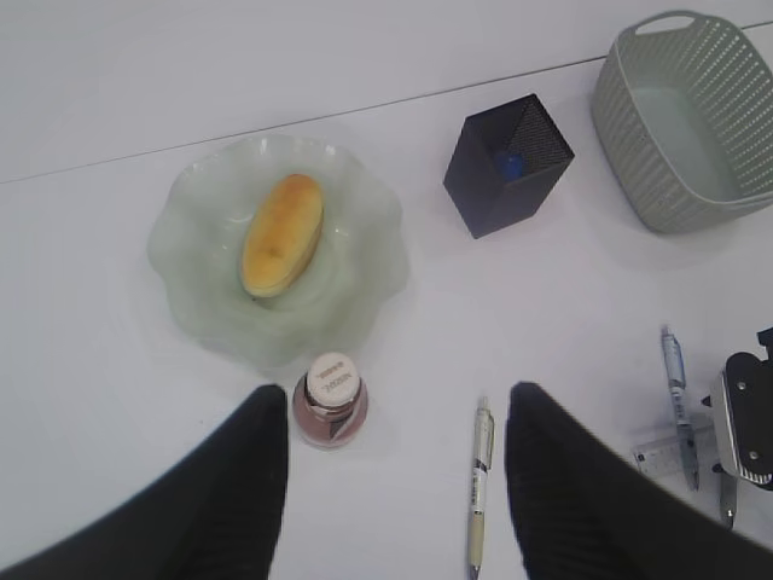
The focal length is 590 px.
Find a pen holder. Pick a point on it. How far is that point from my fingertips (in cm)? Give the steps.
Where the fingertips would meet: pixel (398, 427), depth: about 12.0 cm
Pen holder: pixel (513, 154), depth: about 57.6 cm
Forward = object depth - fingertip depth = 57.6 - 12.0 = 45.6 cm
Right of the fingertips: about 12.1 cm
Down from the fingertips: about -14.5 cm
Straight-line distance = sqrt(forward^2 + right^2 + down^2) = sqrt(45.6^2 + 12.1^2 + (-14.5)^2) = 49.4 cm
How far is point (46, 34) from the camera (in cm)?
62.8
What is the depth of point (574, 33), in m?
0.701
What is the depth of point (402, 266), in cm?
51.8
